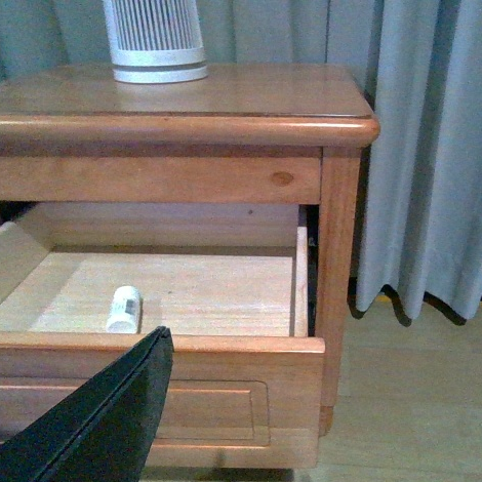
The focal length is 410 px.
**Question:** Quick one: fingertip distance to the drawer near <216, 271> (inches)? No need to be exact. Number only.
**Answer:** 17

